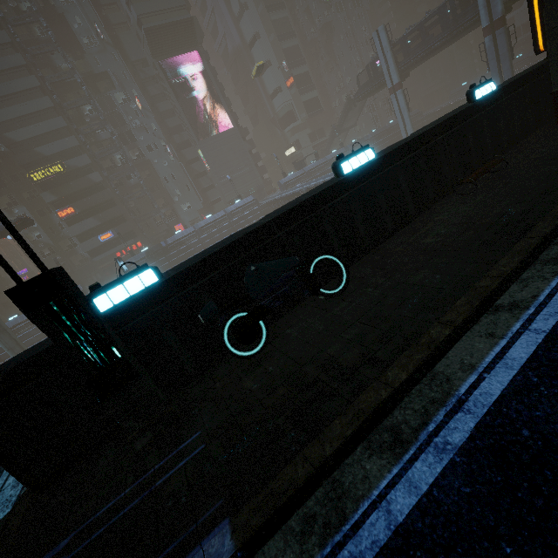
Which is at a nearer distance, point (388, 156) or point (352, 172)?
point (352, 172)

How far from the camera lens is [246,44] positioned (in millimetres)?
69938

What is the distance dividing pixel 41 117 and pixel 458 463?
202 ft

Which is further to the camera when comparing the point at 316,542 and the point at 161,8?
the point at 161,8

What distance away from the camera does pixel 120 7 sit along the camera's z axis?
49.1m

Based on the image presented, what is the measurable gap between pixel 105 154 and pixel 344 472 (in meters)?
58.9

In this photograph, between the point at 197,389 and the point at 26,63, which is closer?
the point at 197,389

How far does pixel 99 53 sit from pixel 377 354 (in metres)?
66.9

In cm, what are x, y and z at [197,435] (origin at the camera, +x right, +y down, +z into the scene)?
(-120, 231, 412)

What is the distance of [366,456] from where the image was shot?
2.77 meters

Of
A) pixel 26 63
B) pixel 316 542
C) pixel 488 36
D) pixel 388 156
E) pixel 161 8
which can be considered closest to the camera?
pixel 316 542

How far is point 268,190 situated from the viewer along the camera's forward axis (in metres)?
65.1

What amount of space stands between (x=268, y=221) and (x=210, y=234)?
4224 centimetres

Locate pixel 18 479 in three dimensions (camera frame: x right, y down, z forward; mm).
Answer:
(-4125, 3185, 4422)

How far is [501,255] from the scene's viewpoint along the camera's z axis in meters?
4.64

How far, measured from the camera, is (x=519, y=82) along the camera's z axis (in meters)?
9.71

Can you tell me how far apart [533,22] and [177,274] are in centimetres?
1635

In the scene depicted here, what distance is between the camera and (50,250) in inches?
1815

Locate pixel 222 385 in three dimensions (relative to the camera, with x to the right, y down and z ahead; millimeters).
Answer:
(-999, 1898, 4957)

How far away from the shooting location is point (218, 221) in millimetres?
47406

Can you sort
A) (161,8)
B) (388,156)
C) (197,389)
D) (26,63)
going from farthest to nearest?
(161,8) > (26,63) > (388,156) > (197,389)

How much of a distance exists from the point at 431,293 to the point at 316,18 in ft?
306

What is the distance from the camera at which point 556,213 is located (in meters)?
4.95
